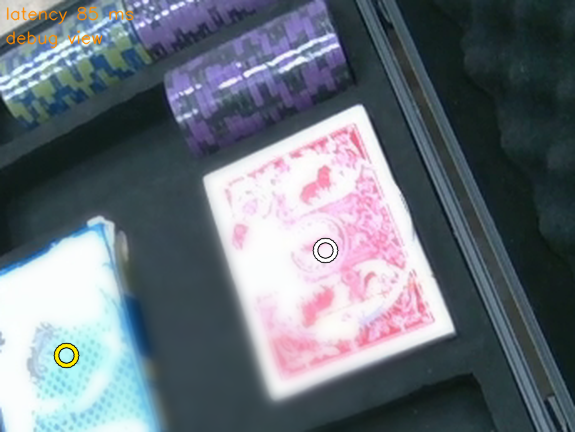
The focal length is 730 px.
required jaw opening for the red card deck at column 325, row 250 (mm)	65
